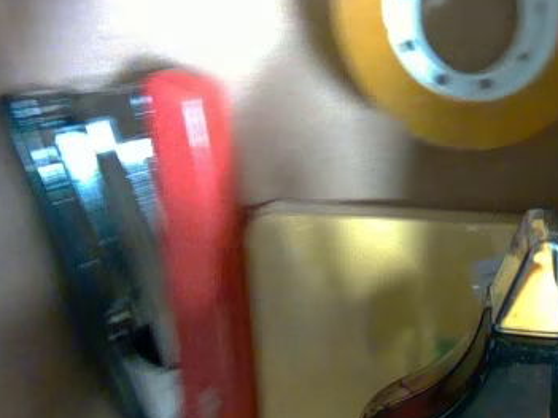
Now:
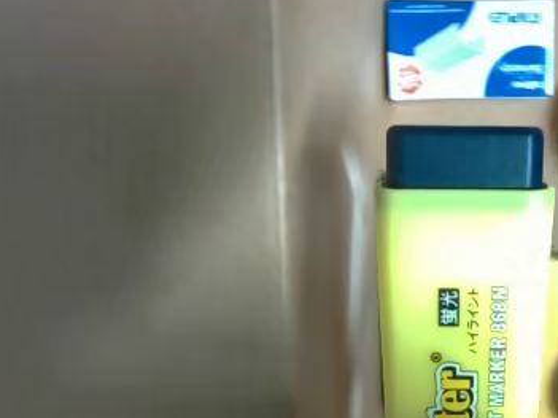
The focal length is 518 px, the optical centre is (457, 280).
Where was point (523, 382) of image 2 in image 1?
moved
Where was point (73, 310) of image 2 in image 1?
out of view
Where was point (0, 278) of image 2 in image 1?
out of view
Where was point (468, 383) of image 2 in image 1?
out of view
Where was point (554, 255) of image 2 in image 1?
[326, 210]
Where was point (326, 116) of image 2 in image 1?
out of view
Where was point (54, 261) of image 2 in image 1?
out of view
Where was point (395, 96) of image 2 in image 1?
out of view
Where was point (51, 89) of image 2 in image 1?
out of view
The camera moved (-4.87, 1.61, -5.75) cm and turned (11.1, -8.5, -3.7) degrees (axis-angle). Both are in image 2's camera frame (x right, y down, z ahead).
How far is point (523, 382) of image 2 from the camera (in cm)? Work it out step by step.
Same point in image 1: it moved, so can't triangulate
Depth ≈ 7.7 cm
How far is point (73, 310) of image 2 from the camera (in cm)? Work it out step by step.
Same point in image 1: out of view, so can't triangulate
Depth ≈ 20.9 cm
